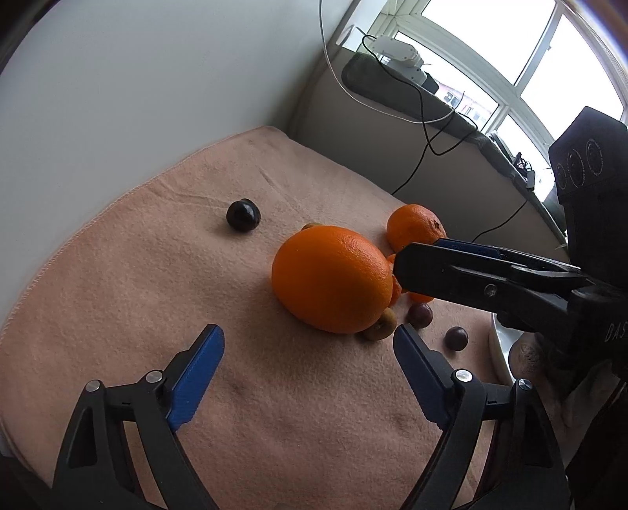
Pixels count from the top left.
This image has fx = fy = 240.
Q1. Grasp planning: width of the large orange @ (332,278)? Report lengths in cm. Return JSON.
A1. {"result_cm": 7.1}

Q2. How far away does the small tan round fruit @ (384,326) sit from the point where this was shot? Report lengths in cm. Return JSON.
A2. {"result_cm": 16.0}

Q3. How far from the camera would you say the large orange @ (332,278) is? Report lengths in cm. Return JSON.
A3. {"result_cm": 12.4}

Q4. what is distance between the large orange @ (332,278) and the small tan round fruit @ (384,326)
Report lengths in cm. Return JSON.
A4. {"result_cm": 6.6}

